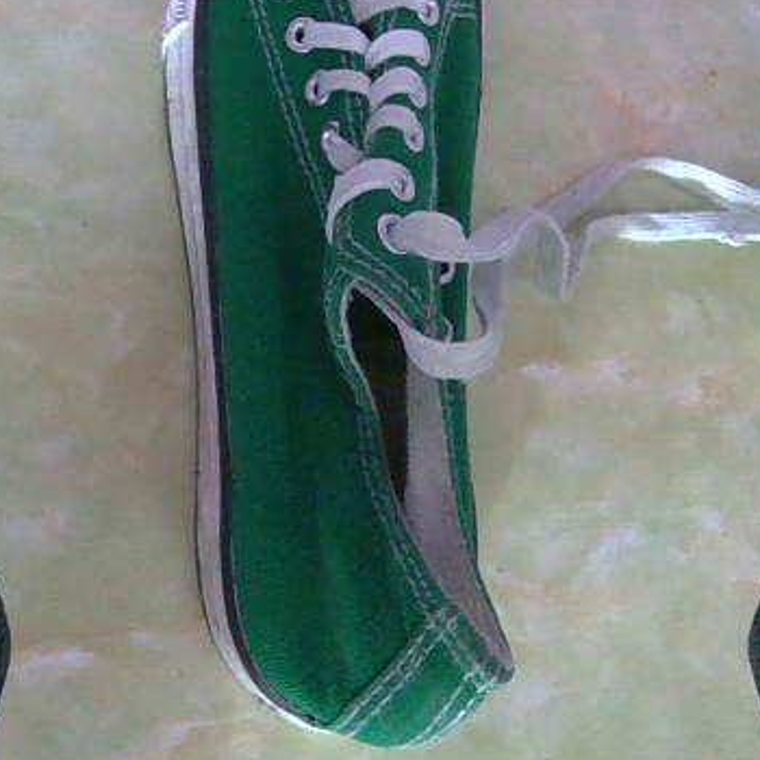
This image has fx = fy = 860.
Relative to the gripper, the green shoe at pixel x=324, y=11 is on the left.
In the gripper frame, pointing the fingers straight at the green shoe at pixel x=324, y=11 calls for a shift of 1.7 cm to the left and 2.8 cm up.
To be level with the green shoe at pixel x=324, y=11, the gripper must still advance 16.9 cm.
